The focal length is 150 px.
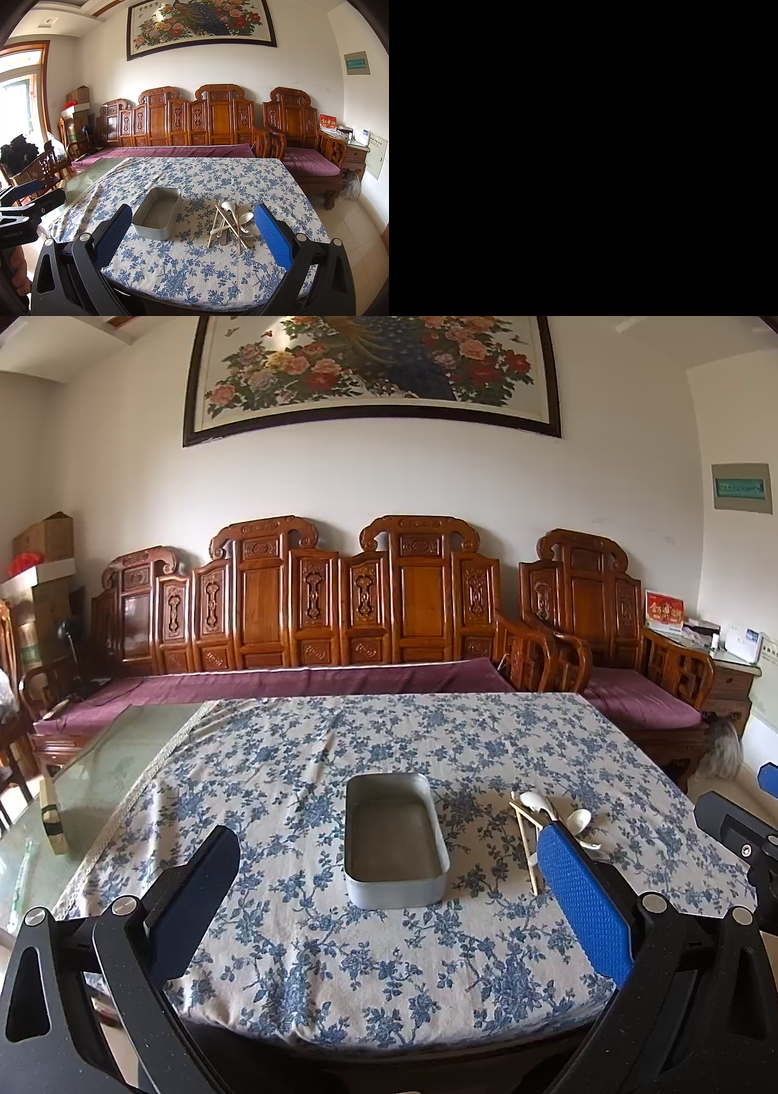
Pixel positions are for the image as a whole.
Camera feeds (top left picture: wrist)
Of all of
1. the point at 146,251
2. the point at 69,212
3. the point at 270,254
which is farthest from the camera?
the point at 69,212

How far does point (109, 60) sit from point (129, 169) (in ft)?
6.003

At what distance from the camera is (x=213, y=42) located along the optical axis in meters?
1.220

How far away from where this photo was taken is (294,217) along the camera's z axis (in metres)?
0.412

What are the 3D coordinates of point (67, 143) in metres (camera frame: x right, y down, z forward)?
(-1.705, -0.282, 1.476)

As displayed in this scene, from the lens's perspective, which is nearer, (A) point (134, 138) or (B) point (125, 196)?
(B) point (125, 196)

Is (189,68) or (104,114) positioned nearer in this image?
(189,68)

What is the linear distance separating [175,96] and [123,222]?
1652 millimetres

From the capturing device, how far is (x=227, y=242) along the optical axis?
377 millimetres

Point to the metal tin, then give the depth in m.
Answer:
[158,214], 0.506 m

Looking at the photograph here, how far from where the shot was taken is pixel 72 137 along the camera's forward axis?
1573 millimetres

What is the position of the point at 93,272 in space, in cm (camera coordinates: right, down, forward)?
(-4.4, 4.8, 4.1)

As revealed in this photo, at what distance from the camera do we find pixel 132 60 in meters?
1.468

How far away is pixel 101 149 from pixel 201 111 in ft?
4.640

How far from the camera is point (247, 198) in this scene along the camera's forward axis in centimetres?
54.7

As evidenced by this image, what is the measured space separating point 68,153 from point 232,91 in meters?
2.095

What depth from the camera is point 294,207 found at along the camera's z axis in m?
0.459

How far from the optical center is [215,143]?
61.20 inches
